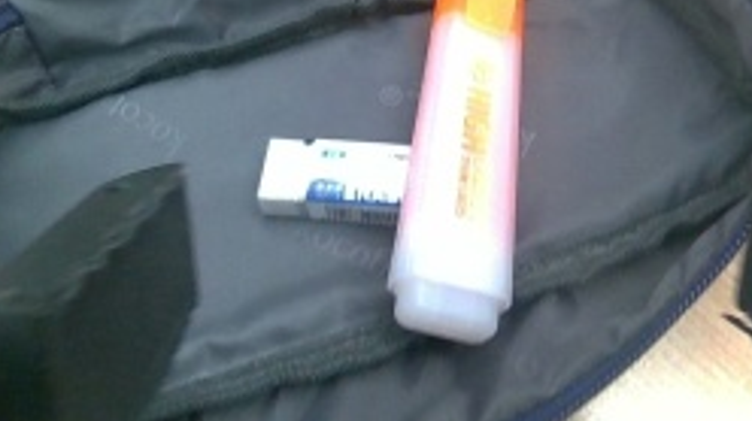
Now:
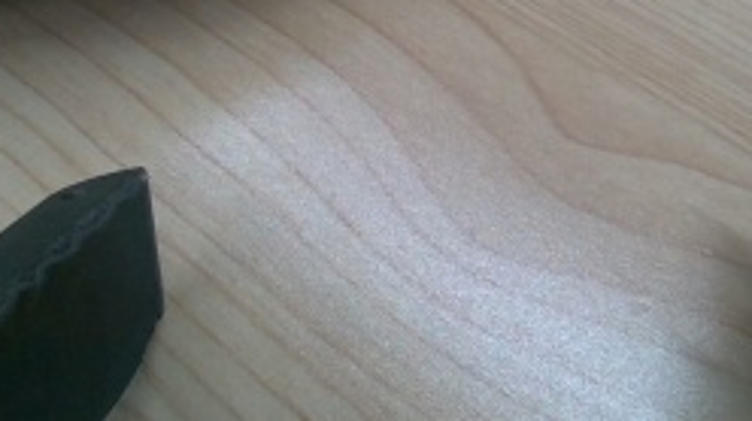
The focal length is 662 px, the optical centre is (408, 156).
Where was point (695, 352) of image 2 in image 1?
out of view
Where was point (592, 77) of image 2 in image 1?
out of view
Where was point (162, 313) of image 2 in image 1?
out of view
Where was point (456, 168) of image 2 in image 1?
out of view
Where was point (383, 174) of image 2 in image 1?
out of view
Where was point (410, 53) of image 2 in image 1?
out of view
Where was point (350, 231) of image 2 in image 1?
out of view
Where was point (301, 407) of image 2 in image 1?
out of view
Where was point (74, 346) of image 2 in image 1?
on the gripper
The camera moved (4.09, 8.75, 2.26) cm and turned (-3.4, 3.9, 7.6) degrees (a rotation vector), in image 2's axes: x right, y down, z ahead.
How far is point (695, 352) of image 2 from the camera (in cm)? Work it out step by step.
Same point in image 1: out of view, so can't triangulate
Depth by eye ~ 9.4 cm
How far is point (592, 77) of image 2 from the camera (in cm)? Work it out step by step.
Same point in image 1: out of view, so can't triangulate
Depth by eye ~ 11.6 cm
